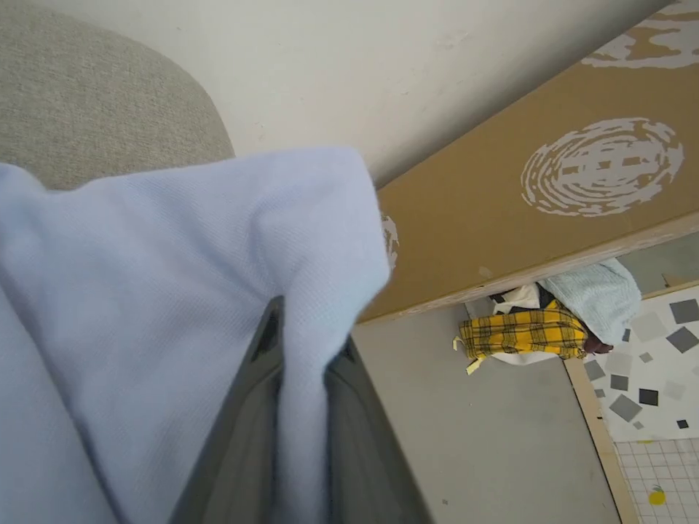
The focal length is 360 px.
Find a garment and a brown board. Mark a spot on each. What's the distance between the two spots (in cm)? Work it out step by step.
Garment: pixel (597, 290), depth ~ 93.0 cm
Brown board: pixel (619, 161), depth ~ 46.8 cm
Gap across the image ~ 41.1 cm
Depth gap = 93.0 - 46.8 = 46.2 cm
Total distance = sqrt(gap across the image**2 + depth gap**2) = sqrt(41.1**2 + 46.2**2) = 61.8 cm
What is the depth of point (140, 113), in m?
0.25
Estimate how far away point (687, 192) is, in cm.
40.8
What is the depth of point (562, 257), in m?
0.51
